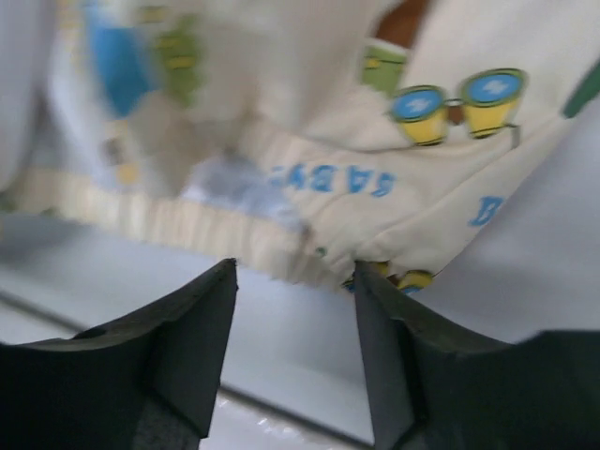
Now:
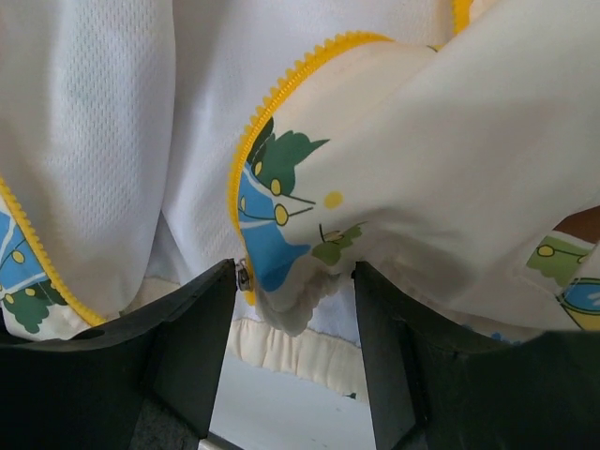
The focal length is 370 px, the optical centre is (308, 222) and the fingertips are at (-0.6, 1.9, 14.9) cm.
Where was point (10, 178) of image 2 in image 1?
out of view
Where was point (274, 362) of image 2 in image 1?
[160, 235]
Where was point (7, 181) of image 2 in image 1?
out of view
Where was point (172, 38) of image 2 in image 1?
out of view
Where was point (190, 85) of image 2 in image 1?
out of view
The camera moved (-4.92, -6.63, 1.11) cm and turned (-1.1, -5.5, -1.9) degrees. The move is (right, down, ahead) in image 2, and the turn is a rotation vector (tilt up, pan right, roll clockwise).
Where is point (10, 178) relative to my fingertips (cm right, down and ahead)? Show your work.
In image 1: out of view, so can't triangulate
Depth ~ 14.2 cm
Right of the camera ~ -11.6 cm
Down from the camera ~ -1.7 cm
Offset = (right, down, depth) - fingertips = (-11.6, -1.7, 14.2) - (-0.6, 1.9, 14.9) = (-11.0, -3.6, -0.7) cm
Between the fingers? no
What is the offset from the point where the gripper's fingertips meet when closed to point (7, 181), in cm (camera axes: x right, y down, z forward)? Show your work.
In image 1: out of view, so can't triangulate
Depth ~ 14.1 cm
Right of the camera = (x - centre x) * depth / focal length = (7 - 308) * 14.1 / 370 = -11.5 cm
Down from the camera = (y - centre y) * depth / focal length = (181 - 222) * 14.1 / 370 = -1.6 cm
Offset = (right, down, depth) - fingertips = (-11.5, -1.6, 14.1) - (-0.6, 1.9, 14.9) = (-10.9, -3.5, -0.8) cm
Between the fingers? no
